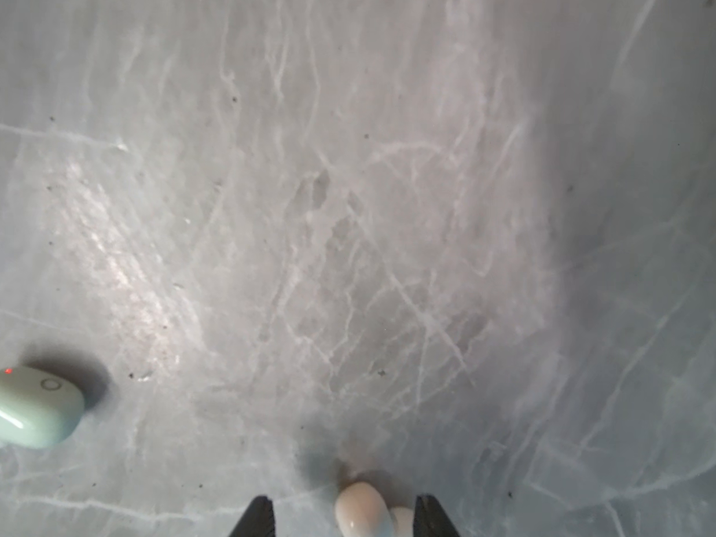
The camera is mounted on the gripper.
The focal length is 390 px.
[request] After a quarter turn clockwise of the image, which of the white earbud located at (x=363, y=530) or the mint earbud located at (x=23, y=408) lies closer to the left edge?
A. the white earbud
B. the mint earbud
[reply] A. the white earbud
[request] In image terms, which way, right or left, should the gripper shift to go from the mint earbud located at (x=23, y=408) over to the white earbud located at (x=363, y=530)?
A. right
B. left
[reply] A. right
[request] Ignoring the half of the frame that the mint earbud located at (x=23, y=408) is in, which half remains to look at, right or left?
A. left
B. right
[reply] B. right
